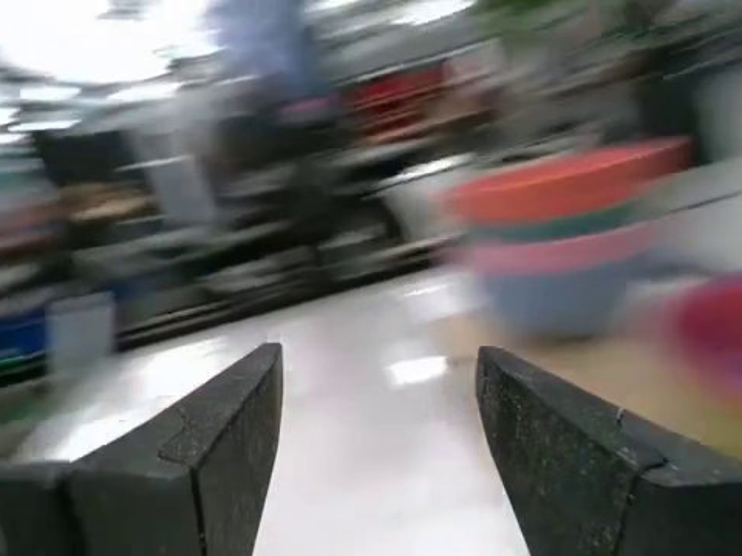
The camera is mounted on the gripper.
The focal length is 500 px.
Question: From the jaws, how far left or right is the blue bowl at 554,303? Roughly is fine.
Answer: right 14 centimeters

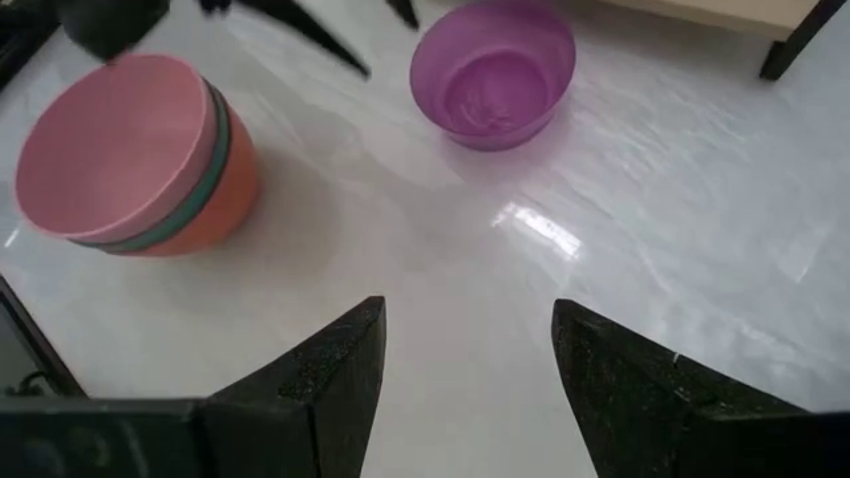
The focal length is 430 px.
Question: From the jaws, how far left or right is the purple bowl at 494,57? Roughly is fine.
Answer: right 4 centimeters

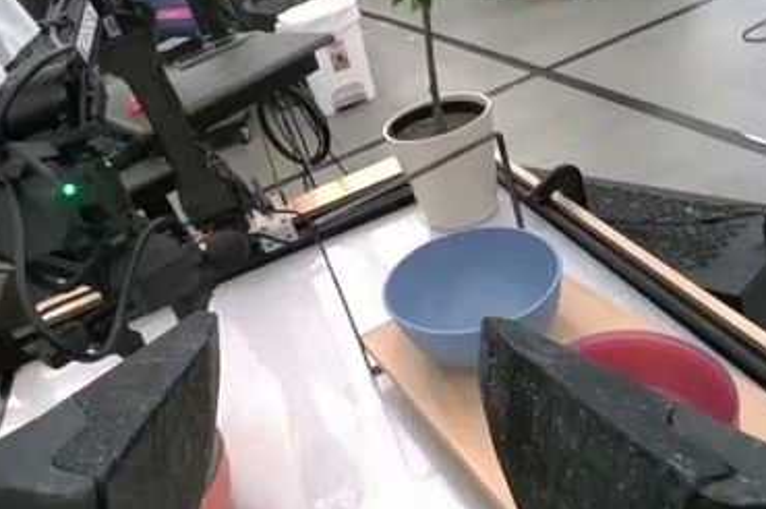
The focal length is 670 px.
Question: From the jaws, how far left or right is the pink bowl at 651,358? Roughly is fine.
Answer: right 24 centimeters

